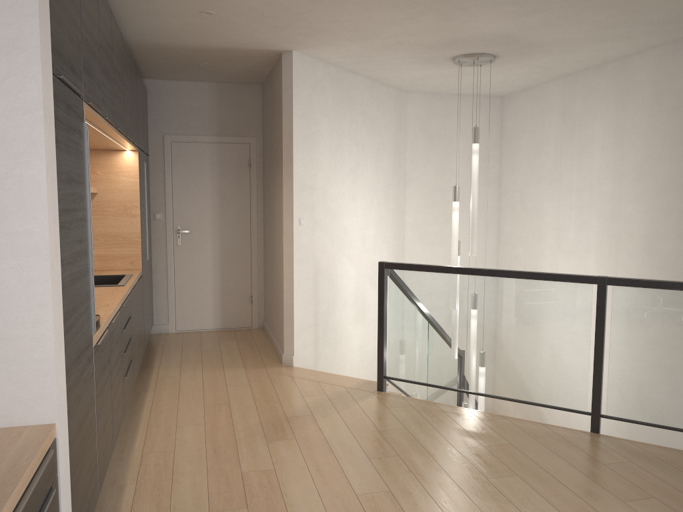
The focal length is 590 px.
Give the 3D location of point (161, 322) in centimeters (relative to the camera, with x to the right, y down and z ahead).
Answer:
(-196, 72, 644)

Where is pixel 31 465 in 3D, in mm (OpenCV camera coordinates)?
(-859, 581, 1637)

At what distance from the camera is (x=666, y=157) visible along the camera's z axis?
185 inches

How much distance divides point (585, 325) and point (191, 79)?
4565 millimetres

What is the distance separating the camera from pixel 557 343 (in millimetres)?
3853

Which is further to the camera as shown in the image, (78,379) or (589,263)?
(589,263)

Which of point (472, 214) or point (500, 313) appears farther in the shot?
point (472, 214)

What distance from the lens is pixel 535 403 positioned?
396 cm

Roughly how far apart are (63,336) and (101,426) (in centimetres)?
97

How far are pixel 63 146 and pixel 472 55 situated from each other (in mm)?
3814

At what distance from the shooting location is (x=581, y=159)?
5723 mm

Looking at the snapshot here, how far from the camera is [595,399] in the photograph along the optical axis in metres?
3.74

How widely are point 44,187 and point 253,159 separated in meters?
4.72

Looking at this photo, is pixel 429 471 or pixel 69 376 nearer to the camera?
pixel 69 376

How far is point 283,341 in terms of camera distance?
5283 millimetres

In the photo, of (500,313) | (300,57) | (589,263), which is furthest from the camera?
(589,263)

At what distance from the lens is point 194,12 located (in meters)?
3.91

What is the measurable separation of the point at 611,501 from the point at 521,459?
560 millimetres

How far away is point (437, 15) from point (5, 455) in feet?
11.6

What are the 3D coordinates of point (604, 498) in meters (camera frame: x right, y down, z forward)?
(1.31, 1.21, 2.94)

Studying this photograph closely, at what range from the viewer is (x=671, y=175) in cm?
464

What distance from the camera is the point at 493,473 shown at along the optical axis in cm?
320

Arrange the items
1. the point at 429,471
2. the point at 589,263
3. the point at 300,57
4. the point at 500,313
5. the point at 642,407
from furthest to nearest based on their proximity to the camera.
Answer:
the point at 589,263
the point at 300,57
the point at 500,313
the point at 642,407
the point at 429,471
